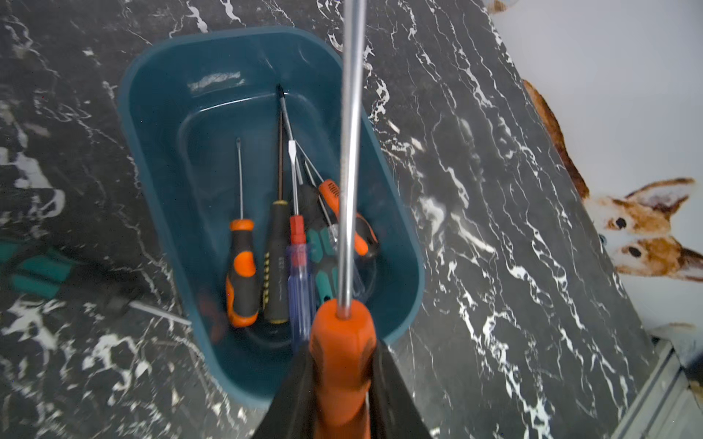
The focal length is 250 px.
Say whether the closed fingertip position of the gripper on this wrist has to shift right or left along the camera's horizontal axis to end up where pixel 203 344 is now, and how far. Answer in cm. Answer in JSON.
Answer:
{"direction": "left", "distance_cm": 8.5}

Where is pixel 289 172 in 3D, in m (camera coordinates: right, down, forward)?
(-0.052, -0.039, 0.238)

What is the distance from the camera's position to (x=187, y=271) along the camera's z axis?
0.157m

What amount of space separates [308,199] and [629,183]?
0.492 meters

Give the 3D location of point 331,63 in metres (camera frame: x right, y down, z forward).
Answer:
(-0.011, -0.132, 0.229)

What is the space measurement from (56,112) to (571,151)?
0.654 metres

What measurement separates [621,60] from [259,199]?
52.7cm

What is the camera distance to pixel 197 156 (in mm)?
217

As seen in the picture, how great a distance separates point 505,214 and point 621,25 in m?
0.298

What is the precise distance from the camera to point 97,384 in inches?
6.92

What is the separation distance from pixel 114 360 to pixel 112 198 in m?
0.115

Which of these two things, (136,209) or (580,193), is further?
(580,193)

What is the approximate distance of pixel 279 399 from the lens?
0.060 meters

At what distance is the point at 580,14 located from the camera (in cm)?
36.6

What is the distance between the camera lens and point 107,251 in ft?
0.622

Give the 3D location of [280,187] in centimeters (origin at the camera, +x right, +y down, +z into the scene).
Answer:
(-6.0, -2.4, 23.2)

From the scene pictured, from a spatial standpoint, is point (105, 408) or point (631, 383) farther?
point (631, 383)

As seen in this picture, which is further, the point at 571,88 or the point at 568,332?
the point at 571,88

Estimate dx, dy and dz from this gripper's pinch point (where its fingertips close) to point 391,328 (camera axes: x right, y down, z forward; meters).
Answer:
(0.037, 0.032, 0.095)

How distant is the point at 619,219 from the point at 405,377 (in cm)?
43.1

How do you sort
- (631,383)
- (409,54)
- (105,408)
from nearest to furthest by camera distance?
(105,408), (409,54), (631,383)

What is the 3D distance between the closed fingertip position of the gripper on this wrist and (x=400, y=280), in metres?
0.129

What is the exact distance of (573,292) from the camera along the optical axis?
33.9 centimetres

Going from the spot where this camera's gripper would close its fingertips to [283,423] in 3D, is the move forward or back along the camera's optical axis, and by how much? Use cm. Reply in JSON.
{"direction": "back", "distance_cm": 4.2}

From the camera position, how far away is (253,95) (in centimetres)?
23.5

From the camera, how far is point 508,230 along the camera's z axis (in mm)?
320

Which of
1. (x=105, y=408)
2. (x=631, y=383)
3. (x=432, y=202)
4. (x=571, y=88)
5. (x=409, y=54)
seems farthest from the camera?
(x=571, y=88)
